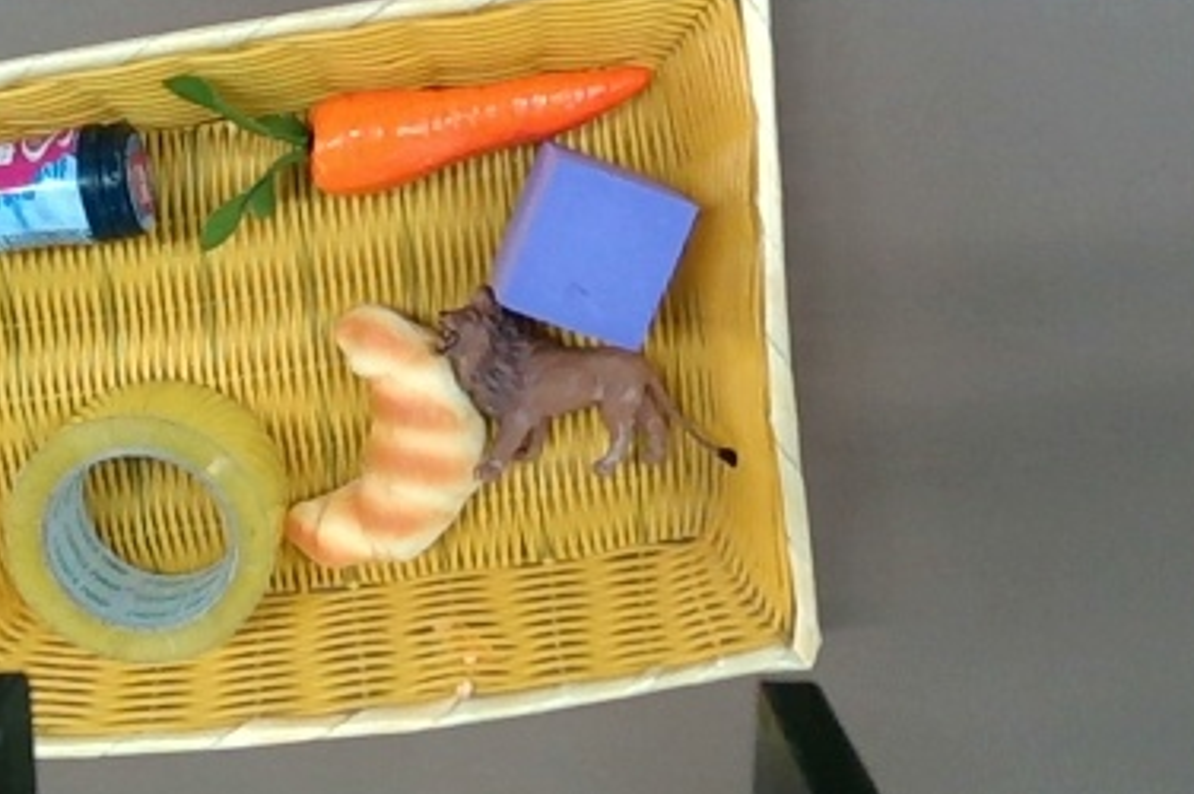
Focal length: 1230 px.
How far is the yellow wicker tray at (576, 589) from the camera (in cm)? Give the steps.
True span ≈ 29.1 cm
Opposite edges: (253, 23), (365, 732)
Span in pixels = √((365 − 253)² + (732 − 23)²) = 718 px
Distance = focal length × true span ÷ span in pixels = 1230 × 29.1 ÷ 718 = 49.9 cm
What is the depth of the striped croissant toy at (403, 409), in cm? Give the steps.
True span ≈ 10.4 cm
Opposite edges: (366, 561), (424, 327)
Span in pixels = √((424 − 366)² + (561 − 327)²) = 241 px
Distance = focal length × true span ÷ span in pixels = 1230 × 10.4 ÷ 241 = 53.1 cm
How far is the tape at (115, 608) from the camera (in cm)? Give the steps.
True span ≈ 12.0 cm
Opposite edges: (50, 625), (255, 421)
Span in pixels = √((255 − 50)² + (625 − 421)²) = 289 px
Distance = focal length × true span ÷ span in pixels = 1230 × 12.0 ÷ 289 = 51.1 cm
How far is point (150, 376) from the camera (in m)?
0.546
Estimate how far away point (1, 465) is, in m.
0.554
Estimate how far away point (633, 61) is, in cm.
51.1
